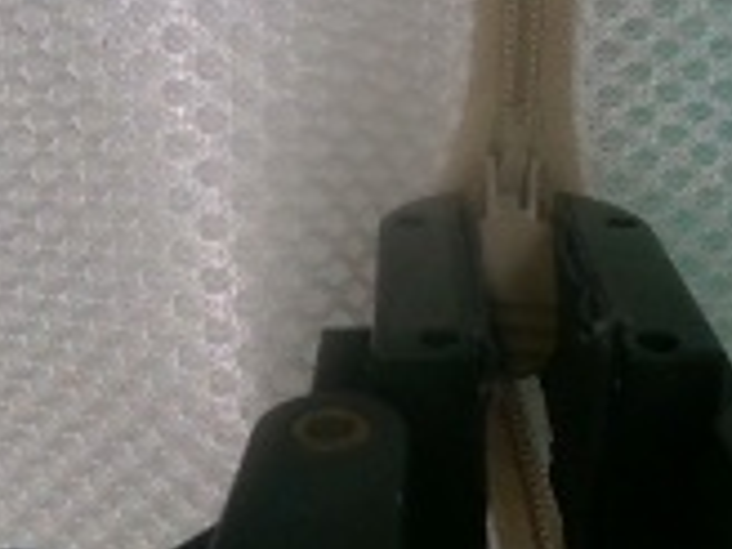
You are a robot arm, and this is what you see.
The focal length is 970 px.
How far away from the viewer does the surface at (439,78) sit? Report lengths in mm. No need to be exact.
Around 103 millimetres
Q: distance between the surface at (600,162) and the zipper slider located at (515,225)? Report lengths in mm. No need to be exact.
Around 13 millimetres
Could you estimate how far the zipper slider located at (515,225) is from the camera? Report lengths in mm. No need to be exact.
Around 99 millimetres
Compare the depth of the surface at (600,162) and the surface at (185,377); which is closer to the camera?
The surface at (600,162)
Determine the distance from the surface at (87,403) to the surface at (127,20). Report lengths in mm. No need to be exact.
Around 49 millimetres
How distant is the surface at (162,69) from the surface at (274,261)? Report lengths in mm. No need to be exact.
Around 27 millimetres
